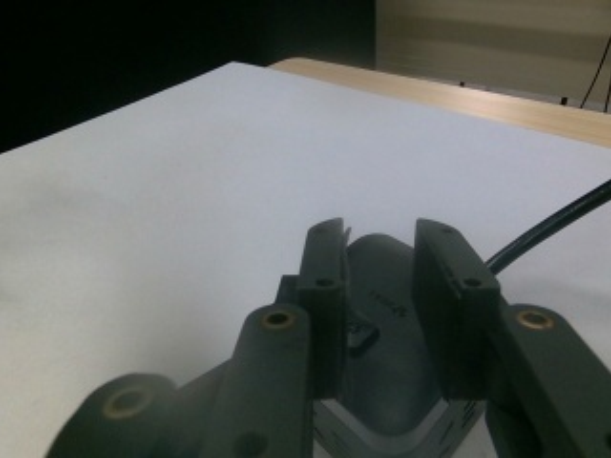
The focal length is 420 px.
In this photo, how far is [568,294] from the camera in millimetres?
185

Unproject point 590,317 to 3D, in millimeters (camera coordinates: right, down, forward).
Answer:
(128, 40, 174)

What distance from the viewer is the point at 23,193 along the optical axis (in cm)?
35.8

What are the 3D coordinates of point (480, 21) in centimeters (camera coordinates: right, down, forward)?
(55.2, -65.5, 125.8)

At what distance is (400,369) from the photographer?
0.362 ft

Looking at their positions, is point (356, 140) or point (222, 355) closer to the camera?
point (222, 355)

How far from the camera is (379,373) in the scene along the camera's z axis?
0.111 m

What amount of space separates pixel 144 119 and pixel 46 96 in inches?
15.31

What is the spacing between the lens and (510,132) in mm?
306

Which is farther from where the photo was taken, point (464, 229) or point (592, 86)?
point (592, 86)

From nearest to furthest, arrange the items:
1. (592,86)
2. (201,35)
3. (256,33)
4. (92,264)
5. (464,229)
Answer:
(464,229) < (92,264) < (201,35) < (256,33) < (592,86)

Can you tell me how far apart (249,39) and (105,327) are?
92.5 cm

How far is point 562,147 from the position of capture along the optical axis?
0.276 metres

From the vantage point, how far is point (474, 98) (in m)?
0.405

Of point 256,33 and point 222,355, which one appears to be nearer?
point 222,355

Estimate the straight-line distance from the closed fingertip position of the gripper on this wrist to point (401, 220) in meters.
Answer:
0.143

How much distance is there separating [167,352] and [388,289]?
0.123 m

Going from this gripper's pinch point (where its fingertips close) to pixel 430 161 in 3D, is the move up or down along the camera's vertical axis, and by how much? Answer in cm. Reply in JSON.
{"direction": "up", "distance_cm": 5.5}

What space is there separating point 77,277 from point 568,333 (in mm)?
265

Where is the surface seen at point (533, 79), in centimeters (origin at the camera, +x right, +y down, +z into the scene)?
(71.7, -47.1, 123.7)

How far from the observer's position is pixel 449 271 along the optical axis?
79mm

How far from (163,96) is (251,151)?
20.7cm

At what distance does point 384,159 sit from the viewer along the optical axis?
0.305m

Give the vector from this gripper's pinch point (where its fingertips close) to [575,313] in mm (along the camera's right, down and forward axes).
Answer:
(103, 32, 66)

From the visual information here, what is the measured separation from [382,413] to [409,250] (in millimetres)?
60

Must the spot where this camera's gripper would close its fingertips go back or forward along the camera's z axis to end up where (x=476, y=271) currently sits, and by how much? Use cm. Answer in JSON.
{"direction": "back", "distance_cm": 3.3}

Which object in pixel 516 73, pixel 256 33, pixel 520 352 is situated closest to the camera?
pixel 520 352
